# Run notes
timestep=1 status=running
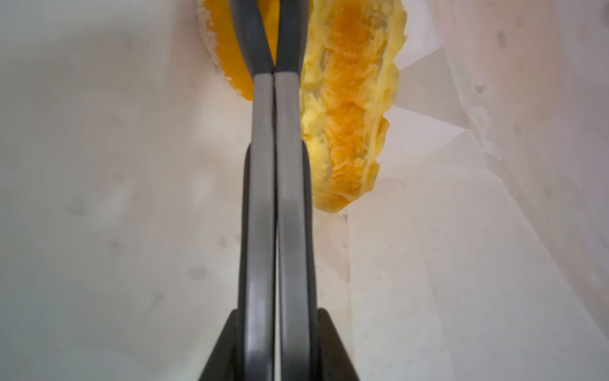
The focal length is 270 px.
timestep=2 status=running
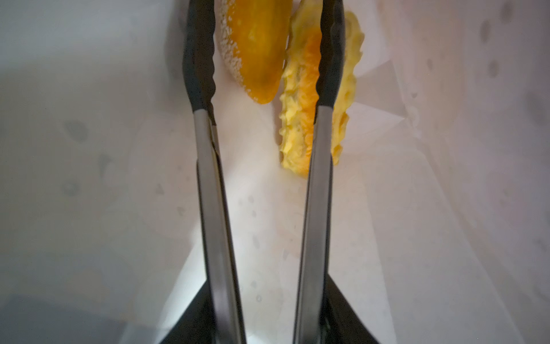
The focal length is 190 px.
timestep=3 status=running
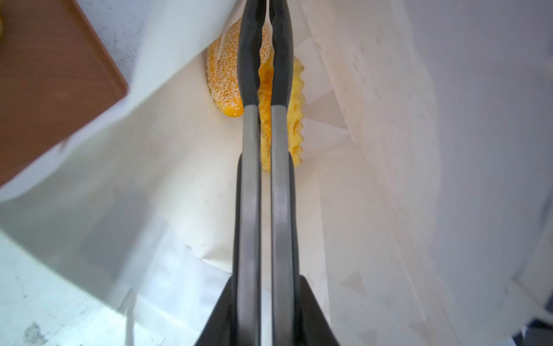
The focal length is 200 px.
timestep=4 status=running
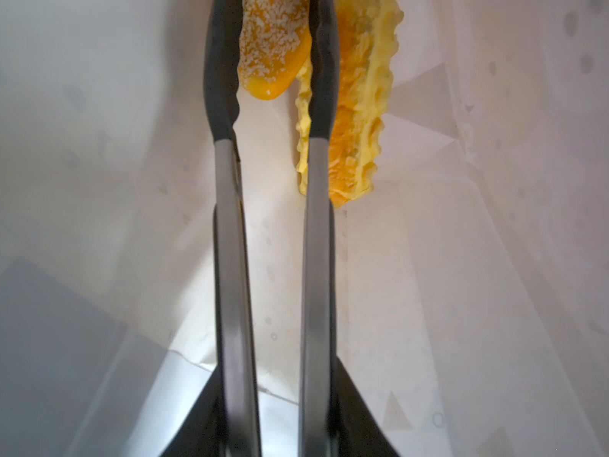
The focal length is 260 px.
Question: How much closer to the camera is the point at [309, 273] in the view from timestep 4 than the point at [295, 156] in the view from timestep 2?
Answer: 123mm.

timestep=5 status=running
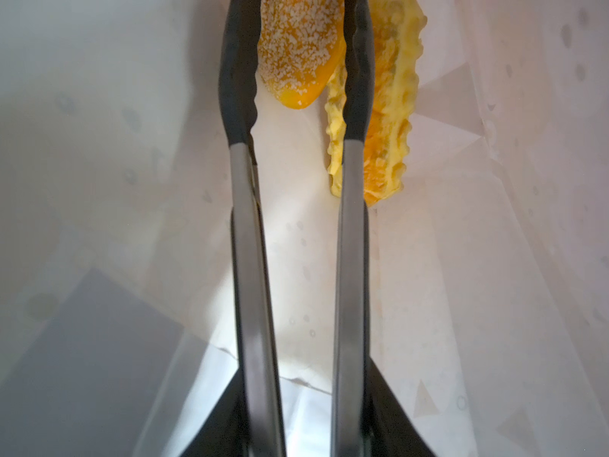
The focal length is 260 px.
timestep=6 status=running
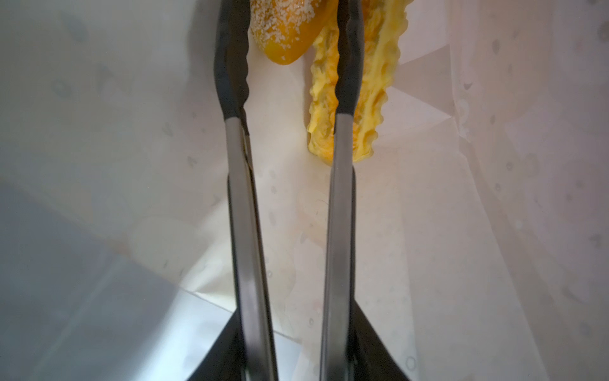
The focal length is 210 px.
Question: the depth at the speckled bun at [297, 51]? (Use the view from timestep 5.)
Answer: 148mm.

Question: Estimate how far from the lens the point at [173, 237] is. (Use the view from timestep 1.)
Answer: 160mm.

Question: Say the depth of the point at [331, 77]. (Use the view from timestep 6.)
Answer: 165mm.

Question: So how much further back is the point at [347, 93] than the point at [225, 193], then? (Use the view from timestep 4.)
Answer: 85mm.

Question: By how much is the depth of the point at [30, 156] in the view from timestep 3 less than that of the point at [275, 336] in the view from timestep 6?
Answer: 64mm.

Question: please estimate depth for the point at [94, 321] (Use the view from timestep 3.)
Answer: 172mm.

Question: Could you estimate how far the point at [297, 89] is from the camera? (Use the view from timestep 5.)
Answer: 160mm.

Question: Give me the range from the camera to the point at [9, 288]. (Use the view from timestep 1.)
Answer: 110mm.

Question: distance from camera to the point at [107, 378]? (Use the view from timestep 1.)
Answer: 140mm.

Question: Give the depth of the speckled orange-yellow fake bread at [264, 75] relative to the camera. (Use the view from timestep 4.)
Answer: 159mm.

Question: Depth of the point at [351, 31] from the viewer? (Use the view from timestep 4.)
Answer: 153mm.

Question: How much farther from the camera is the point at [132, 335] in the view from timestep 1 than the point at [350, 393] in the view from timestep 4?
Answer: 71mm.

